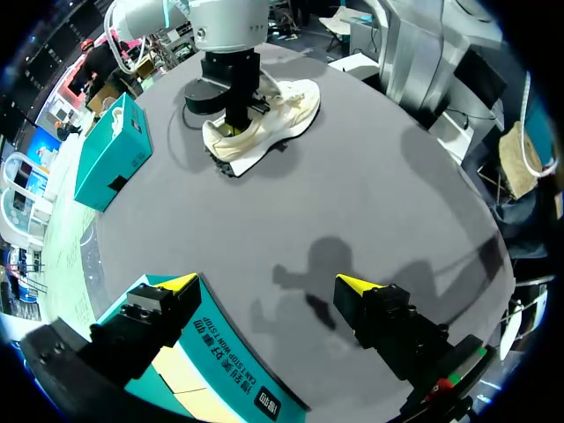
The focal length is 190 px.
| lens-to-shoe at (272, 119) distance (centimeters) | 30.9 |
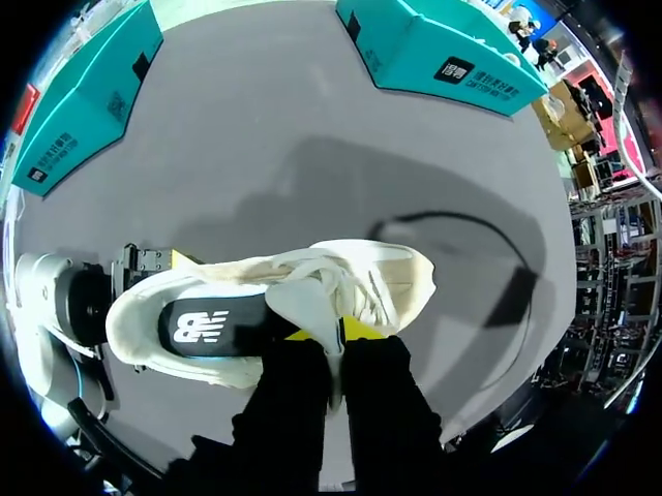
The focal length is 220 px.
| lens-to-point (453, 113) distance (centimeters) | 28.9 |
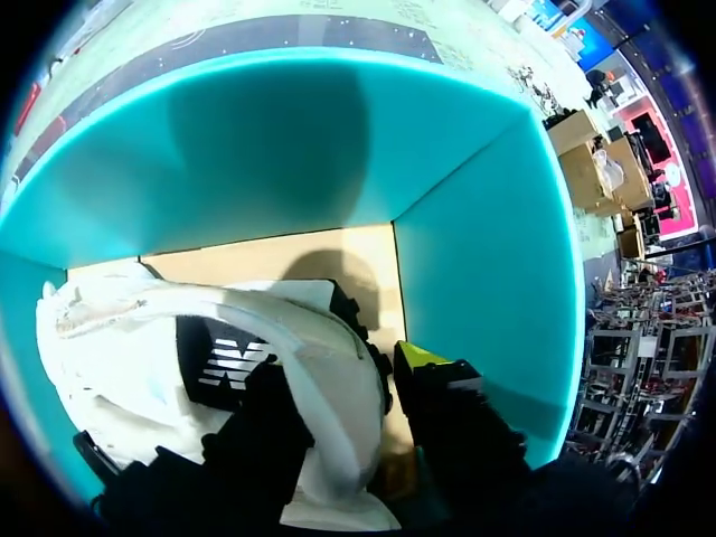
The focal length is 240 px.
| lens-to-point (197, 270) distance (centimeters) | 14.2 |
